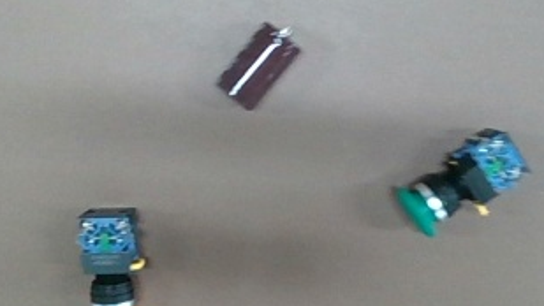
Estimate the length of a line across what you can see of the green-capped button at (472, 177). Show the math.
Physical size ≈ 8.1 cm
Edge pixels: (411, 221), (516, 147)
Apparent size = √((516 - 411)² + (221 - 147)²) = 128 px
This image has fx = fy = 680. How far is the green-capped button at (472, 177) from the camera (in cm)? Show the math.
Distance from the camera = focal length × physical size / apparent size = 680 × 8.1 / 128 = 43.0 cm
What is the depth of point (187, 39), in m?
0.445
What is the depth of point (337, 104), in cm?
45.1
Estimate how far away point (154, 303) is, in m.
0.478
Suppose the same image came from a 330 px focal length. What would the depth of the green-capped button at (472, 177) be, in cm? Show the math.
Distance from the camera = focal length × physical size / apparent size = 330 × 8.1 / 128 = 20.9 cm
